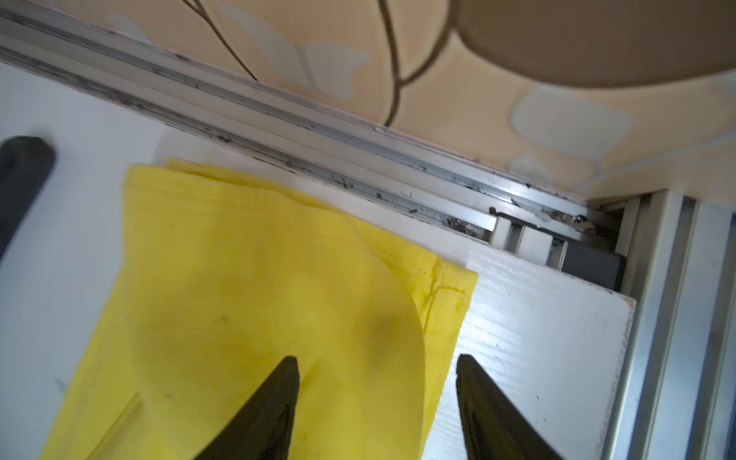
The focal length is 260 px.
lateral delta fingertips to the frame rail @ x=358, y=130 left: 1.3 centimetres
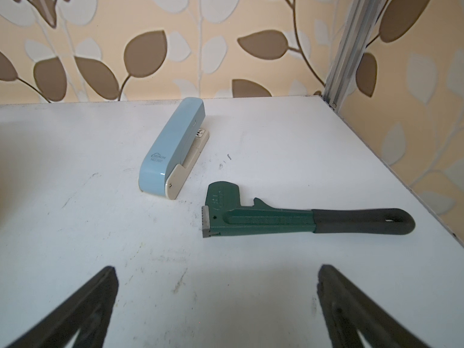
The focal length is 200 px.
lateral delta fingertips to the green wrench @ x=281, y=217 right: 6.9 centimetres
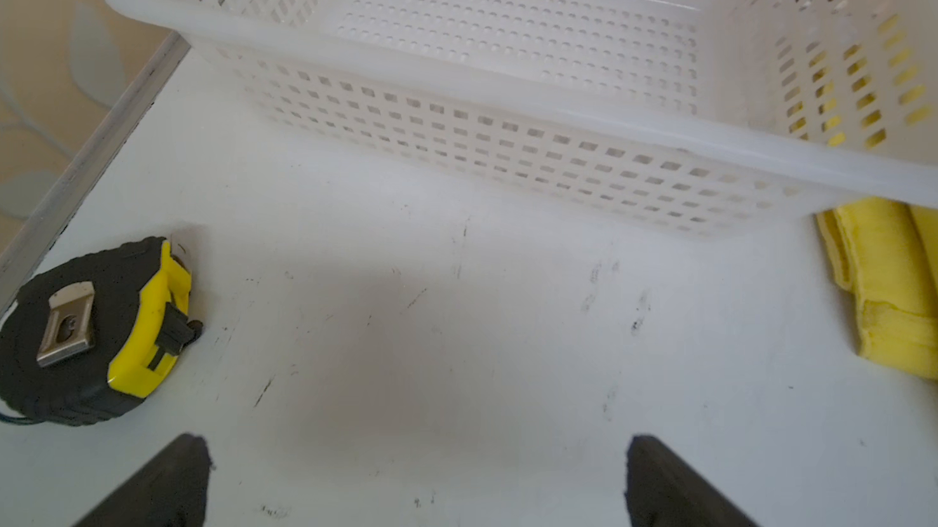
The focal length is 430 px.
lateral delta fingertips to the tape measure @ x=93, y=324 left: 13.7 centimetres
